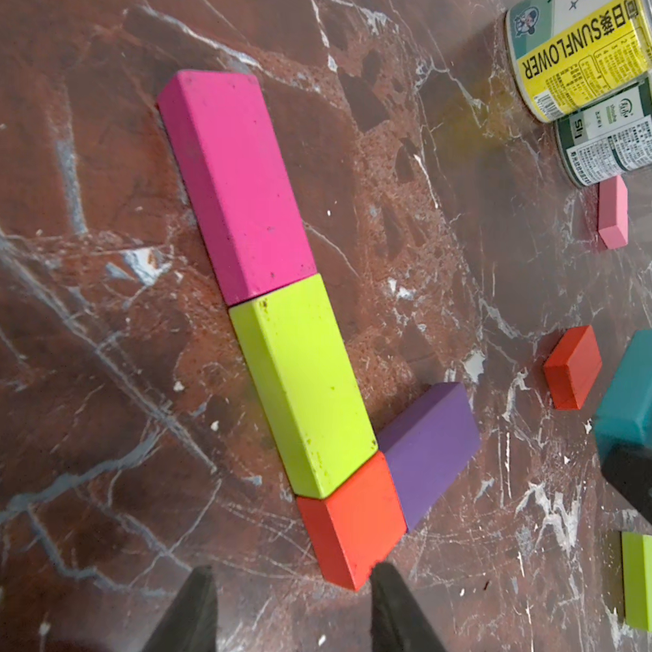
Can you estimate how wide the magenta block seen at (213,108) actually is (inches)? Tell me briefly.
1.2 inches wide.
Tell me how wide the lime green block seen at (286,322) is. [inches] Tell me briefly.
Looks like 1.2 inches.
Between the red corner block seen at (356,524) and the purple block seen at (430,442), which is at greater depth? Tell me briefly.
The more distant is the purple block.
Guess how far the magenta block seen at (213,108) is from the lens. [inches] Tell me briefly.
I'd say 4.8 inches.
